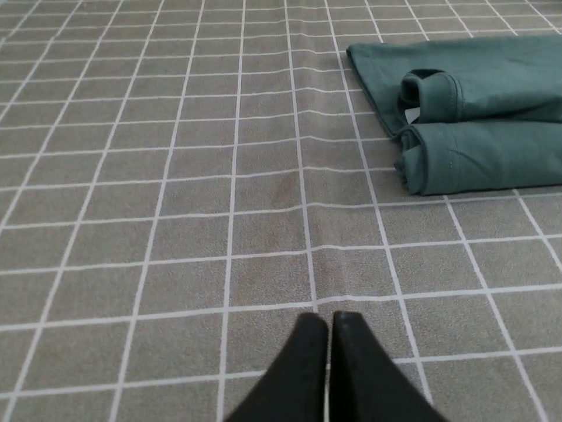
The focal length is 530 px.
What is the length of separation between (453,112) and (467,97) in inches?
0.52

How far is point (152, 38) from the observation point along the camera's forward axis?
553 mm

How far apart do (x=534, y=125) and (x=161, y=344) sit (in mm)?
269

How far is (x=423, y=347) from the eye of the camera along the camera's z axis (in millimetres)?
258

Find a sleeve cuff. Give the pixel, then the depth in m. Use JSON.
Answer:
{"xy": [432, 97], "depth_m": 0.352}

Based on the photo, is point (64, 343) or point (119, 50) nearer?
point (64, 343)

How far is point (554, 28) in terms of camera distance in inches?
21.41

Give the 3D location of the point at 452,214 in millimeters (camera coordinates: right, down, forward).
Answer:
(110, 2, 332)

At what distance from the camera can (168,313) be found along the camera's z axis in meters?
0.286

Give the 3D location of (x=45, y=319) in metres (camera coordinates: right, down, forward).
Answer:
(-0.124, 0.057, 0.289)

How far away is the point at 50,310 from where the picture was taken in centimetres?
29.3

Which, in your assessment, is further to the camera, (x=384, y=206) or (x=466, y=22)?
(x=466, y=22)

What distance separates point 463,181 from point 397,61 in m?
0.189

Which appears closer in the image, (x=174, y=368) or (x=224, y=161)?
(x=174, y=368)

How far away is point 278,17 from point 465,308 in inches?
16.51

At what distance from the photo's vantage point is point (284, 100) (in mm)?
452

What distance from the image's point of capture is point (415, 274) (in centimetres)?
29.5

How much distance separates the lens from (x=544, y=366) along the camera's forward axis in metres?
0.246
